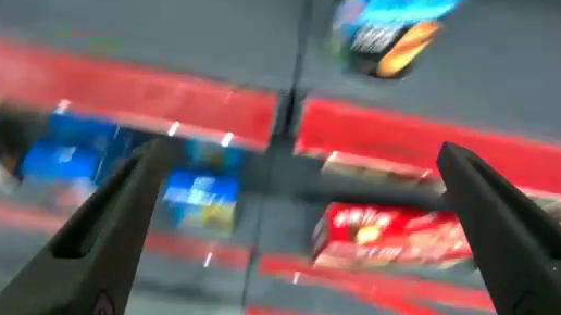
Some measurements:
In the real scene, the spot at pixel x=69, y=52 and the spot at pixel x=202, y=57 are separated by 8.4 centimeters, point to point.
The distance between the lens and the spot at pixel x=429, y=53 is 26.0 centimeters.
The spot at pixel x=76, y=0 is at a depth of 24.7 centimeters.
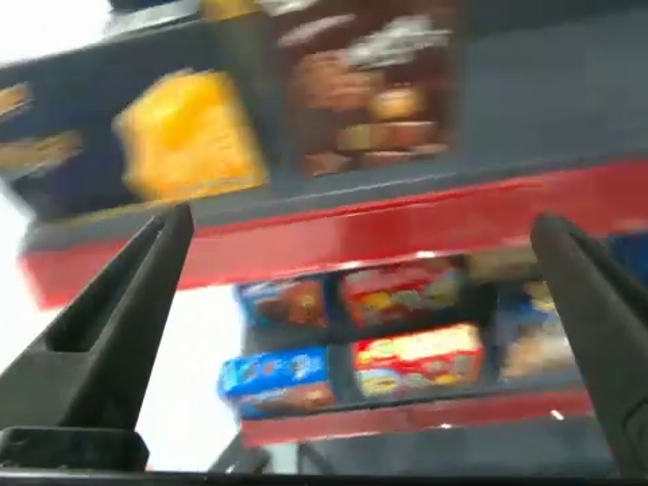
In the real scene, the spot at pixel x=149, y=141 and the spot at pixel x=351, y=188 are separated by 11.2 centimeters, point to point.
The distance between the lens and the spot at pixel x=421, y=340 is 50.2 centimeters.
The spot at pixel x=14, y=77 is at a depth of 20.8 centimeters.
